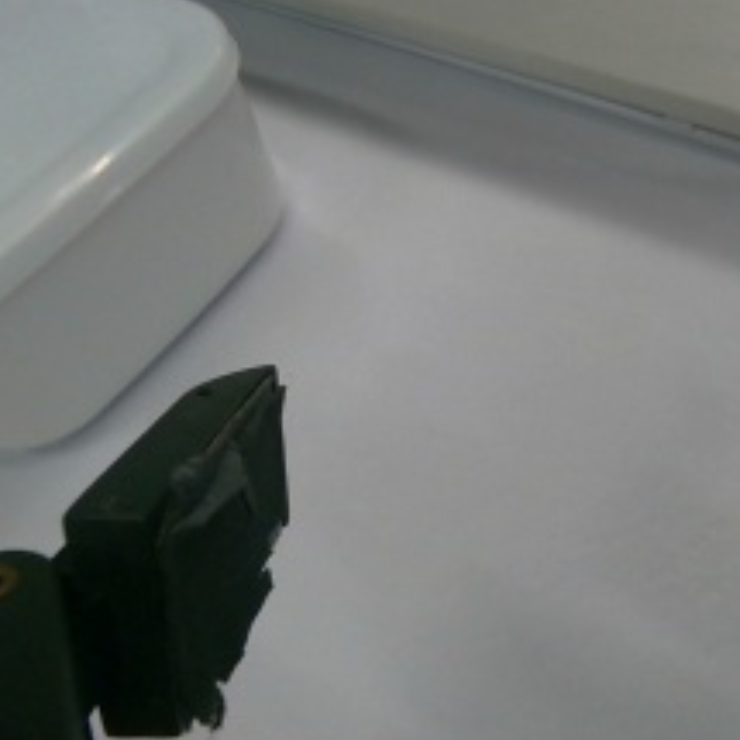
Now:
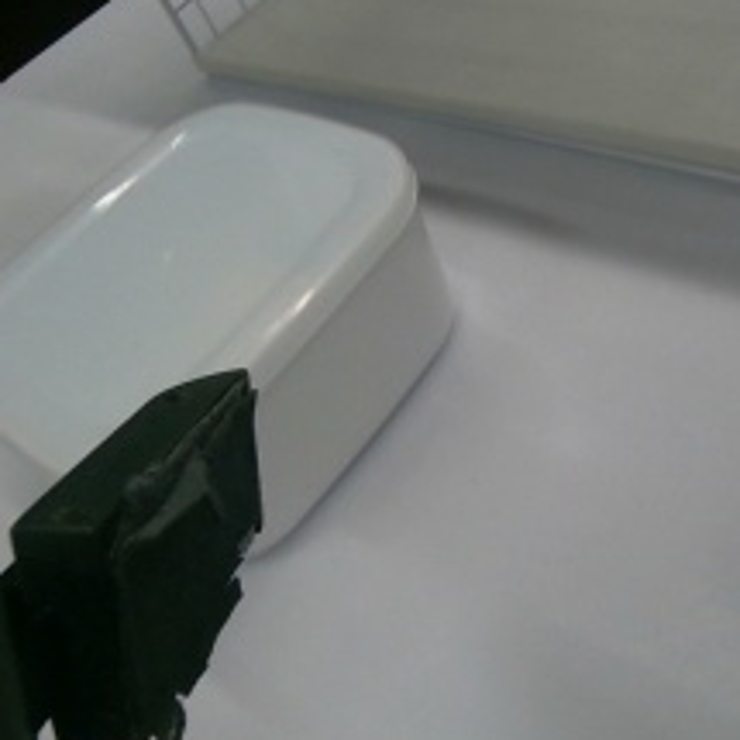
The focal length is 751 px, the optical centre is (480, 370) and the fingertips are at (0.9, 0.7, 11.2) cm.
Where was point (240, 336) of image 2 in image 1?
[23, 200]
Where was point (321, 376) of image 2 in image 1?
[123, 254]
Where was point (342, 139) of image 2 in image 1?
[159, 3]
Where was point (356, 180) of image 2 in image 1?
[170, 48]
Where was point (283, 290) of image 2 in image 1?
[77, 155]
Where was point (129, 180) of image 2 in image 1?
out of view
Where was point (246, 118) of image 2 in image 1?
out of view
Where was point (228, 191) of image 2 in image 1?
[26, 49]
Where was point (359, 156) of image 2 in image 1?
[176, 23]
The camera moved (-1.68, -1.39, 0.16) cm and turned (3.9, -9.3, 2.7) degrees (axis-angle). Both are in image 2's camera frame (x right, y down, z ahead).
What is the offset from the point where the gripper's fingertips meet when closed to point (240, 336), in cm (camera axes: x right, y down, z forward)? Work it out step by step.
Match in image 1: (23, 200)
Lens distortion: small
Corrected for the turn = (23, 200) rotated by (-3.9, 9.3, -2.7) degrees = (175, 281)
Shift in x = 175 - 240 = -65 px
Pixels from centre = 175 - 480 = -305 px
Depth = (focal length · move right - pixels from centre · move ahead) / shift = (751 · (-1.68) - (-305) · 0.16) / (-65) = (-1261.68 - (-48.8)) / (-65) = -1212.88 / (-65) = 18.7 cm
Right of the camera = (x - centre x) · depth / focal length = (240 - 480) · 18.7 / 751 = -6.0 cm
Down from the camera = (y - centre y) · depth / focal length = (336 - 370) · 18.7 / 751 = -0.8 cm
From the fingertips = (right, down, depth) - fingertips = (-6.0, -0.8, 18.7) - (0.9, 0.7, 11.2) = (-6.9, -1.5, 7.5) cm
Would closing now pinch that exact spot? no
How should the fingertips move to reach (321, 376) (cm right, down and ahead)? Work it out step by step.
Match in image 1: (123, 254)
Lens distortion: small
Corrected for the turn = (123, 254) rotated by (-3.9, 9.3, -2.7) degrees = (261, 324)
Shift in x = 261 - 321 = -60 px
Pixels from centre = 261 - 480 = -219 px
Depth = (focal length · move right - pixels from centre · move ahead) / shift = (751 · (-1.68) - (-219) · 0.16) / (-60) = (-1261.68 - (-35.04)) / (-60) = -1226.64 / (-60) = 20.4 cm
Right of the camera = (x - centre x) · depth / focal length = (321 - 480) · 20.4 / 751 = -4.3 cm
Down from the camera = (y - centre y) · depth / focal length = (376 - 370) · 20.4 / 751 = 0.2 cm
From the fingertips = (right, down, depth) - fingertips = (-4.3, 0.2, 20.4) - (0.9, 0.7, 11.2) = (-5.2, -0.5, 9.2) cm
Would closing now pinch that exact spot? no
